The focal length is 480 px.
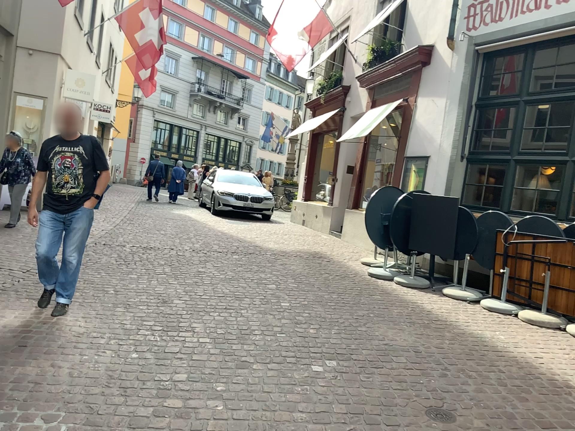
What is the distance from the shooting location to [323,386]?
9.84ft

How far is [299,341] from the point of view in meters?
3.75

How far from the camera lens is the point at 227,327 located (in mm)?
3930

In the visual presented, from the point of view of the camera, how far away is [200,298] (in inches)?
186

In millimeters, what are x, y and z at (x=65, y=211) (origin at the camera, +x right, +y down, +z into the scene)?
(-1750, -38, 3852)

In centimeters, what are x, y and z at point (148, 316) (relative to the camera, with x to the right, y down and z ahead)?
(-114, 85, 404)

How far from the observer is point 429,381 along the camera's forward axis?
3.19 metres

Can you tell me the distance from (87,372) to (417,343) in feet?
8.23

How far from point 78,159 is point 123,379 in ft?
6.04

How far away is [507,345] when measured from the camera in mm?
4094

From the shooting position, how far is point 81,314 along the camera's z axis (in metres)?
3.94

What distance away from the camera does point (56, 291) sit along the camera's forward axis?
4023mm

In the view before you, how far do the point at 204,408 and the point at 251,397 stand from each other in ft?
0.97

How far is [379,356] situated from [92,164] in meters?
2.73

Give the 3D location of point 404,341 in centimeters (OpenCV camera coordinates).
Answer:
(100, 104, 395)

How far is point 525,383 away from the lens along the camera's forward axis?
3.31 meters
